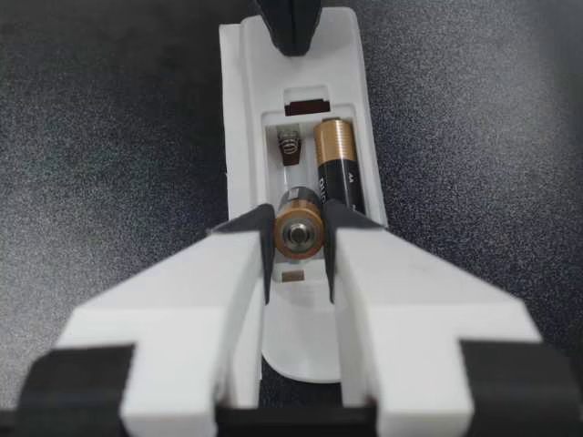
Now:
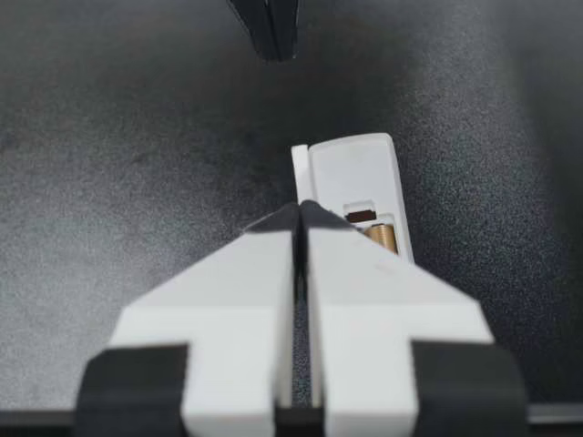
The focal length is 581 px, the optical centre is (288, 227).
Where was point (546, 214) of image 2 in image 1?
[555, 130]
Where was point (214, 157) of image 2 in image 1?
[111, 33]
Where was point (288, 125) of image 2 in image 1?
out of view
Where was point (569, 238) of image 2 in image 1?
out of view
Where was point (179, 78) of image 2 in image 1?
out of view
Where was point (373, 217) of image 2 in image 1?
[326, 108]
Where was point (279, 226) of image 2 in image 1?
on the gripper
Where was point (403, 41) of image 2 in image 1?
out of view
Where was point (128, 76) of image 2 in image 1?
out of view
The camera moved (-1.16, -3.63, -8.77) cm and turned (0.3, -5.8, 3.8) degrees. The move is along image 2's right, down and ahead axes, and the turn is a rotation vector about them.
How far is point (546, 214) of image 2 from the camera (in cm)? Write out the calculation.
Match in image 1: (555, 130)
Lens distortion: small
Without the rotation = (555, 130) rotated by (-0.3, 5.8, -3.8) degrees = (622, 108)
Disparity in y = 108 - 214 = -106 px
Pixels from centre = 108 - 227 = -119 px
Depth = (focal length · move down - pixels from centre · move ahead) / disparity = (581 · (-3.63) - (-119) · (-8.77)) / (-106) = (-2109.03 - 1043.63) / (-106) = -3152.66 / (-106) = 29.7 cm
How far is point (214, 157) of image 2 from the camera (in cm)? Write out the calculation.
Match in image 1: (111, 33)
Lens distortion: small
Without the rotation = (111, 33) rotated by (-0.3, 5.8, -3.8) degrees = (162, 51)
Disparity in y = 51 - 157 = -106 px
Pixels from centre = 51 - 227 = -176 px
Depth = (focal length · move down - pixels from centre · move ahead) / disparity = (581 · (-3.63) - (-176) · (-8.77)) / (-106) = (-2109.03 - 1543.52) / (-106) = -3652.55 / (-106) = 34.5 cm
